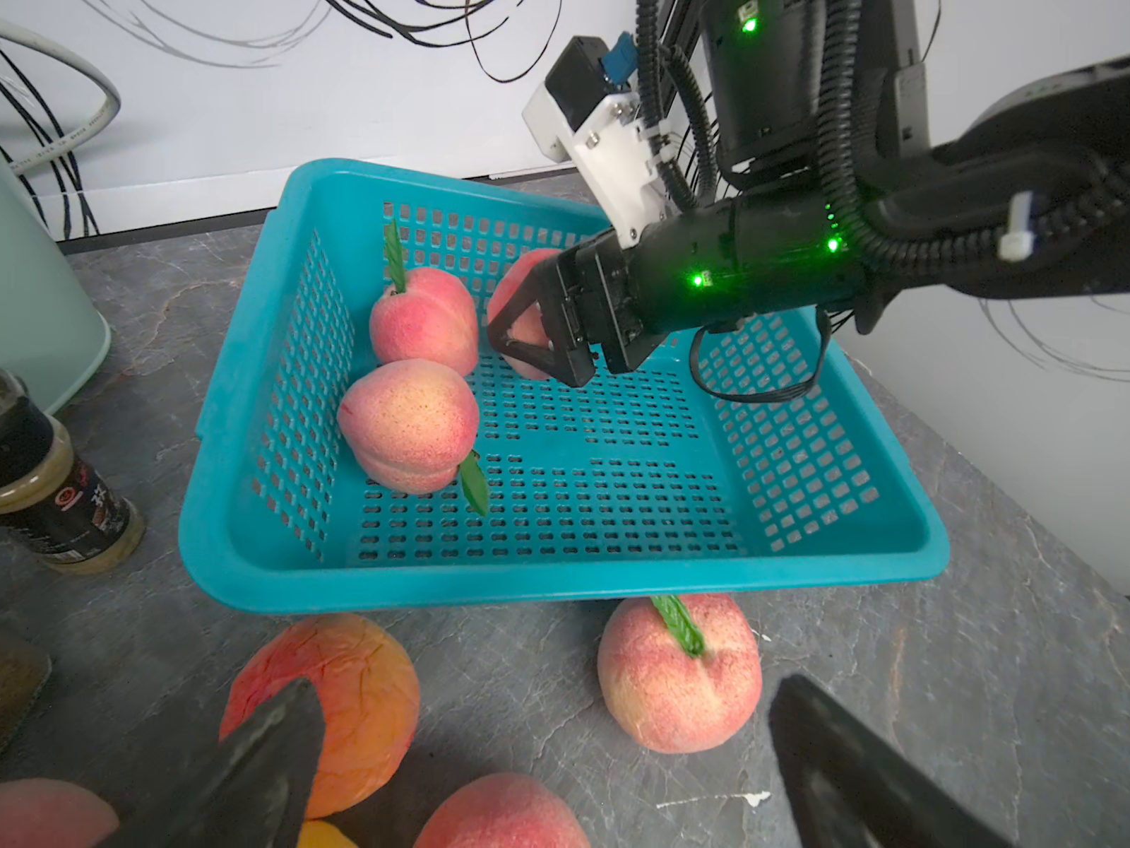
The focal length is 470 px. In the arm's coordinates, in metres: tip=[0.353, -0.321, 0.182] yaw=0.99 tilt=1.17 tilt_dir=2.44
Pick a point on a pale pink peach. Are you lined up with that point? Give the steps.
Pale pink peach: at (410, 410)
Going straight down, the gripper lands at: (451, 780)
Offset right in the picture: about -0.047 m
Offset up in the picture: about 0.140 m
Picture right, in the arm's axes = (cos(yaw), sin(yaw)) = (cos(0.99), sin(0.99)) = (0.549, 0.836)
Picture up, in the arm's axes = (-sin(yaw), cos(yaw)) = (-0.836, 0.549)
Move = offset right * picture right + offset up * picture up = -0.047 * (0.549, 0.836) + 0.140 * (-0.836, 0.549) = (-0.143, 0.038) m
Target = tip + move = (0.353, -0.321) + (-0.143, 0.038) = (0.210, -0.283) m
Length of the move = sqrt((-0.143)^2 + 0.038^2) = 0.148 m
Lined up (within 0.02 m)? 0.148 >= 0.02, so no
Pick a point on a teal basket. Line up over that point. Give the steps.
Teal basket: at (655, 487)
Going straight down, the gripper lands at: (451, 780)
Offset right in the picture: about 0.130 m
Offset up in the picture: about 0.169 m
Picture right, in the arm's axes = (cos(yaw), sin(yaw)) = (cos(0.99), sin(0.99)) = (0.549, 0.836)
Picture up, in the arm's axes = (-sin(yaw), cos(yaw)) = (-0.836, 0.549)
Move = offset right * picture right + offset up * picture up = 0.130 * (0.549, 0.836) + 0.169 * (-0.836, 0.549) = (-0.070, 0.201) m
Target = tip + move = (0.353, -0.321) + (-0.070, 0.201) = (0.283, -0.120) m
Length of the move = sqrt((-0.070)^2 + 0.201^2) = 0.213 m
Lined up already (within 0.02 m)? 0.213 >= 0.02, so no
